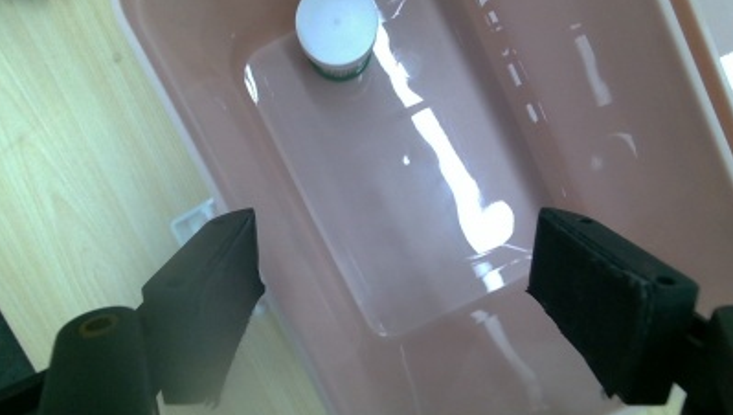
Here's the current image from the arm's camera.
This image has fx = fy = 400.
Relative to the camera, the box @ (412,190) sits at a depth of 25.7 centimetres.
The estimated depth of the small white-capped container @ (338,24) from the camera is 19.0 centimetres.
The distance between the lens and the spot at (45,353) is 26.6 centimetres.
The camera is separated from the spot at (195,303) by 6.6 centimetres.
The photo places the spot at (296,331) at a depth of 13.0 centimetres.
